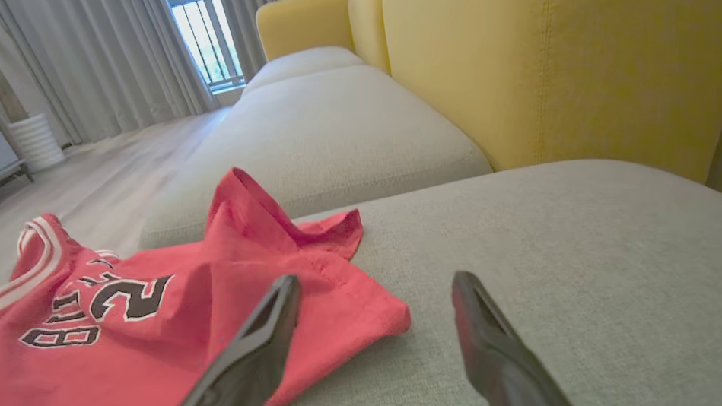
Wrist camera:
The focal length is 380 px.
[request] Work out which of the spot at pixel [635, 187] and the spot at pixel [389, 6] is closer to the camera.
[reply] the spot at pixel [635, 187]
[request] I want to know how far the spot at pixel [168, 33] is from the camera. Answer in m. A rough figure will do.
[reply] 3.2 metres
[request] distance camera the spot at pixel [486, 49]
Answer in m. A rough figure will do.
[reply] 0.6 metres
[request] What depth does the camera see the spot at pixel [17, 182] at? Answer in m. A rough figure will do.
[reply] 2.6 metres
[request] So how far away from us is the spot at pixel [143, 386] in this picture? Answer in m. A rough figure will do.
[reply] 0.2 metres
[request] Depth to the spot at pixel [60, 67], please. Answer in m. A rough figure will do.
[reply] 3.2 metres
